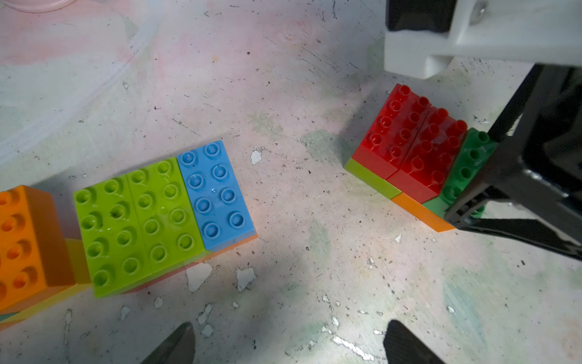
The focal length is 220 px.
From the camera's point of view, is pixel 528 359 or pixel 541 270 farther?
pixel 541 270

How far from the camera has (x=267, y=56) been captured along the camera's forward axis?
225 millimetres

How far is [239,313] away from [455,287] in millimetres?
170

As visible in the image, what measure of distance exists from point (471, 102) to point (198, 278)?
0.970 ft

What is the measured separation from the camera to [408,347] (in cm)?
7.1

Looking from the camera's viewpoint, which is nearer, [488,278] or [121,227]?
[121,227]

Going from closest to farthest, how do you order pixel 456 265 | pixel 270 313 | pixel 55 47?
pixel 270 313 → pixel 456 265 → pixel 55 47

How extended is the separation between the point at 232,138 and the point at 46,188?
0.148 metres

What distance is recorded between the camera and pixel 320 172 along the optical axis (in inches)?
7.48

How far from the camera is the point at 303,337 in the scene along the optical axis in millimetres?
149

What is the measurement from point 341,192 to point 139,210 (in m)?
0.146

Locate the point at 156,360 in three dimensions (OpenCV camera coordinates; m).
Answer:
(-0.045, 0.055, 0.068)

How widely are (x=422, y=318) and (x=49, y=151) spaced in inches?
12.72

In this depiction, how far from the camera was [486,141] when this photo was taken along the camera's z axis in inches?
6.06

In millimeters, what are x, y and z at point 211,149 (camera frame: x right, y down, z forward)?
(-53, -19, 147)

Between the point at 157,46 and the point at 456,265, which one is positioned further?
the point at 157,46

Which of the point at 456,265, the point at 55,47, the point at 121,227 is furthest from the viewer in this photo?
the point at 55,47

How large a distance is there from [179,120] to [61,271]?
12.9 cm

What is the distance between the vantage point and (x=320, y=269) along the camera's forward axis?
0.165 meters

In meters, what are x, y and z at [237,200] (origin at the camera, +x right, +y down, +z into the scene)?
(-0.034, 0.012, 0.139)

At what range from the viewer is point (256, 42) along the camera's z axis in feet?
0.754

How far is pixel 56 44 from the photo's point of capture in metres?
0.213

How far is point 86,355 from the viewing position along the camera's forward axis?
0.137m
